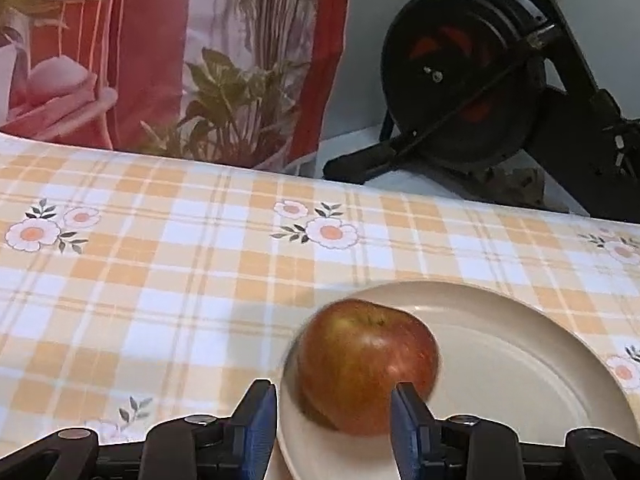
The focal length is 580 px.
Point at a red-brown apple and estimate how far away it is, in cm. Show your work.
Location: (365, 365)
Edges: (296, 344), (432, 393)
Span in the image = √((432 − 296)² + (393 − 344)²) = 145 px
True span ≈ 6.6 cm
Distance from the camera = focal length × true span ÷ span in the image = 580 × 6.6 ÷ 145 = 26.4 cm
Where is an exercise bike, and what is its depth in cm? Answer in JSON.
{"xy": [557, 77], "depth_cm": 124.8}
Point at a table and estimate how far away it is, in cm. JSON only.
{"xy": [35, 308], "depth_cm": 30.7}
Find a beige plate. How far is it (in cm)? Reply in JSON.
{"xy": [534, 377], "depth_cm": 32.1}
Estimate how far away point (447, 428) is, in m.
0.114
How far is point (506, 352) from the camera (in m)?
0.334
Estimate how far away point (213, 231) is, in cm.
39.8
